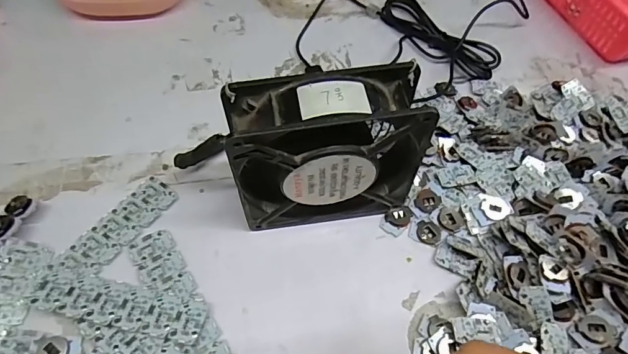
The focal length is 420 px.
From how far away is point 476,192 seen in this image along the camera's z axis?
33.5cm

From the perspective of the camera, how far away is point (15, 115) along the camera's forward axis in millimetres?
360

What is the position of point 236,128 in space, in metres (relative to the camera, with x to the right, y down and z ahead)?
(-0.047, -0.029, 0.252)

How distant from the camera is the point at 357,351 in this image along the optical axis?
27.9 cm

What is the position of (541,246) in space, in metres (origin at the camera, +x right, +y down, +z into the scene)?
(0.161, 0.049, 0.297)

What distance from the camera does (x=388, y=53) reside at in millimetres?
426

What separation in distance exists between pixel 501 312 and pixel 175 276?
0.733 ft

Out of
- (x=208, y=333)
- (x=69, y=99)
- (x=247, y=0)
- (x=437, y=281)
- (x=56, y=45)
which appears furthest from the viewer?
(x=247, y=0)

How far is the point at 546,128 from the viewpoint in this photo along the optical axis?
346 mm

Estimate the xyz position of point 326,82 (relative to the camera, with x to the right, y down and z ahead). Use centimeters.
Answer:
(0.7, -5.3, 23.7)

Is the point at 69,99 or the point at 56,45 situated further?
the point at 56,45

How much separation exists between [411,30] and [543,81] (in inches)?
5.60

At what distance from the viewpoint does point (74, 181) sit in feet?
1.088

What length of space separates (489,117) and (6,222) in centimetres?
39.2

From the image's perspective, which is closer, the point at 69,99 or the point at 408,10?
the point at 69,99

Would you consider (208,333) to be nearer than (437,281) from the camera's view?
Yes

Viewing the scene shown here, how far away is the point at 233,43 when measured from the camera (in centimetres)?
42.8

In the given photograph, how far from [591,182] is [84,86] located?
44.4cm

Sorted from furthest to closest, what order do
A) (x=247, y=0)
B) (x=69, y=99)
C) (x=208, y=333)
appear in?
1. (x=247, y=0)
2. (x=69, y=99)
3. (x=208, y=333)

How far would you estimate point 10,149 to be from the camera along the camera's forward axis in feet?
1.121

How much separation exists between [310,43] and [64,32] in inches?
9.86

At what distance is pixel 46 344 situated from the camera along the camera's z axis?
260 mm

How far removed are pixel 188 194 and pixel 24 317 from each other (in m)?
0.133
